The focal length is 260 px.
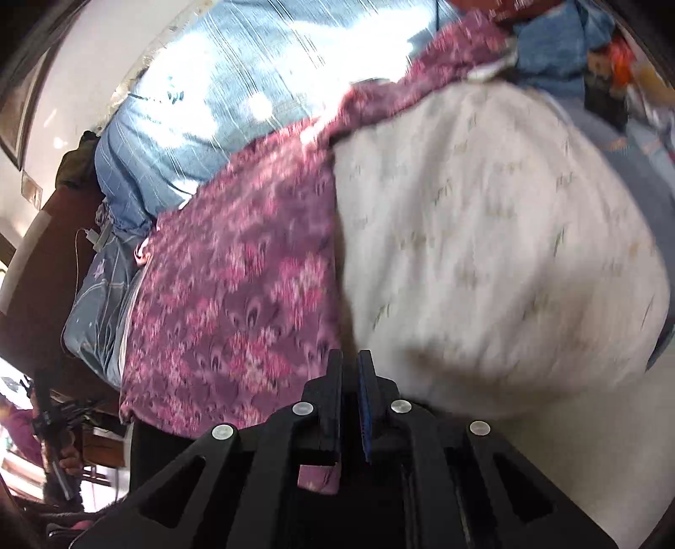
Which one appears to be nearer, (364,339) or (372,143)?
(364,339)

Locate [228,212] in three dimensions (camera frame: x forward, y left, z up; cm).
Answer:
(33.9, 16.2, 11.1)

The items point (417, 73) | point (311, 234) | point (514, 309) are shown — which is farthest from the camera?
point (417, 73)

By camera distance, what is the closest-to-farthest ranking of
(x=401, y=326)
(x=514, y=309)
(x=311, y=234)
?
(x=514, y=309) < (x=401, y=326) < (x=311, y=234)

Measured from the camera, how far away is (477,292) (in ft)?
0.510

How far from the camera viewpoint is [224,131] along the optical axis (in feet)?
1.552

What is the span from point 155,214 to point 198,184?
21.4 cm

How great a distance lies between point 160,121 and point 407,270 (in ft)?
2.382

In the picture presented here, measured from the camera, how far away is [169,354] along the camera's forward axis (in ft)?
0.881

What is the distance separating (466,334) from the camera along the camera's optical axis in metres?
0.153

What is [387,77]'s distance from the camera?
1.203ft

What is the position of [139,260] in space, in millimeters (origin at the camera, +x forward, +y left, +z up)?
(536, 539, 77)

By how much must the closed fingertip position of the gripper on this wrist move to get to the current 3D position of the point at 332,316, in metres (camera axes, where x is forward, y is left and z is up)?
(0.059, 0.007, 0.017)

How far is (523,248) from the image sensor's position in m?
0.145

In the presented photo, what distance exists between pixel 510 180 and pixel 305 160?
24.0 centimetres

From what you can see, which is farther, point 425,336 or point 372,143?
point 372,143

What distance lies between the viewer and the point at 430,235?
182mm

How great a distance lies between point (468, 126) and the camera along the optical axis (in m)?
0.201

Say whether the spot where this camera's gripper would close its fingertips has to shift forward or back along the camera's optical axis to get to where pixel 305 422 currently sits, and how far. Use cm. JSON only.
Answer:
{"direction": "back", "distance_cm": 5.7}

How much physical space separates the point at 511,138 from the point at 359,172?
15.7cm

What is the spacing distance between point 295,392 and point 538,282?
18.7cm

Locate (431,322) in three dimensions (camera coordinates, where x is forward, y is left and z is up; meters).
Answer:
(0.165, -0.060, -0.022)

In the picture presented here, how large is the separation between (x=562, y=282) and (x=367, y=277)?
0.465 feet

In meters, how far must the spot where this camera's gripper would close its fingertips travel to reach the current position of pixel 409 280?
0.079

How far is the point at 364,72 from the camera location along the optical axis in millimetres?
366

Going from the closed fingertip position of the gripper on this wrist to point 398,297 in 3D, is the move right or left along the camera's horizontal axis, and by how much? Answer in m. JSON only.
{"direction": "right", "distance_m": 0.039}

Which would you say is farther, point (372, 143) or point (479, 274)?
point (372, 143)
